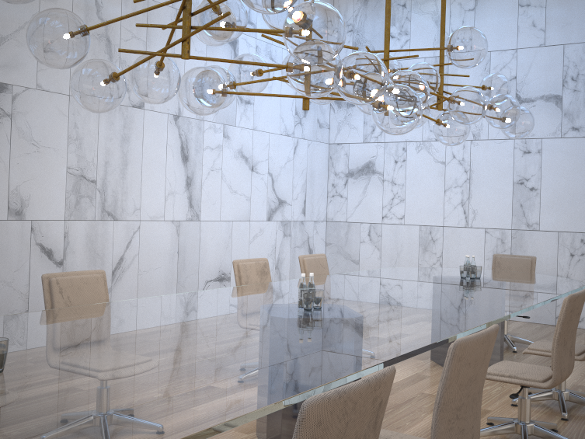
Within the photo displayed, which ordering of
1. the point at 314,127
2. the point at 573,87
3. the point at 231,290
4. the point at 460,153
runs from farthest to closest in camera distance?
the point at 314,127, the point at 460,153, the point at 573,87, the point at 231,290

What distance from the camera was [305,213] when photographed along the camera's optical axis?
10.6 m

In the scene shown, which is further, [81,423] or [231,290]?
[231,290]

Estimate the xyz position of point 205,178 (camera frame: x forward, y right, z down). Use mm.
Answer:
(8667, -1088, -517)

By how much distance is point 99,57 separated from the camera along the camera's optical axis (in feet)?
23.7

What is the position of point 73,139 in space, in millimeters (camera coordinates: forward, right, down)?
(7012, -2205, -808)

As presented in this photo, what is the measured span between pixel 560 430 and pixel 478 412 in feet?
7.12

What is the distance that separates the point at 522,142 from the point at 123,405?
8.23 m

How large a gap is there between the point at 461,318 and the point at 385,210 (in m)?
6.54

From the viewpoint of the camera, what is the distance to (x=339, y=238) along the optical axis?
10963 millimetres

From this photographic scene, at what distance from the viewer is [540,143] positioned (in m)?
9.19

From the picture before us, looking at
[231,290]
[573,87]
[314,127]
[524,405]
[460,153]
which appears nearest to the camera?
[524,405]

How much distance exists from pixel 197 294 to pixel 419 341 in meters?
1.97

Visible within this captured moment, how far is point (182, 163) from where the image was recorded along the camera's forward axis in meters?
8.32

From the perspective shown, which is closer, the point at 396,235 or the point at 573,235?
the point at 573,235

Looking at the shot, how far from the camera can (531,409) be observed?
5.15 meters

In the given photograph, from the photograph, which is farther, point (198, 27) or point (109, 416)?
point (198, 27)

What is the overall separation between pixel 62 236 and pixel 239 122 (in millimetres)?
3097

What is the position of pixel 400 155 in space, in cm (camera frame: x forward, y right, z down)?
(1037, 164, -98)

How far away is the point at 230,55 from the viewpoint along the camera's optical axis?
29.4ft

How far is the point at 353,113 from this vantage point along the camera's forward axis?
426 inches

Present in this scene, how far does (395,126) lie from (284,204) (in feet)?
21.2

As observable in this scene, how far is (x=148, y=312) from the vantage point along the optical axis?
3935 millimetres
